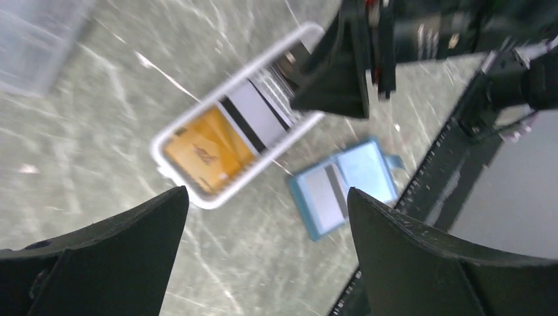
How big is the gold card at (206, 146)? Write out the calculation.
True size ~ 8.7 cm
Opposite edges: (186, 124), (233, 176)
Size in pixels = sqrt((233 - 186)**2 + (176 - 124)**2) = 70 px
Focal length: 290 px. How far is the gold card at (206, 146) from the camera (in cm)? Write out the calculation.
Depth = focal length * true size / size in pixels = 290 * 8.7 / 70 = 36.0 cm
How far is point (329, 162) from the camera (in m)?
0.419
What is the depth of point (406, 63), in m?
0.232
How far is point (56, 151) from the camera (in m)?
0.323
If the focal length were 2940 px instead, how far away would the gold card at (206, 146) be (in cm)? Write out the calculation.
Depth = focal length * true size / size in pixels = 2940 * 8.7 / 70 = 365.4 cm
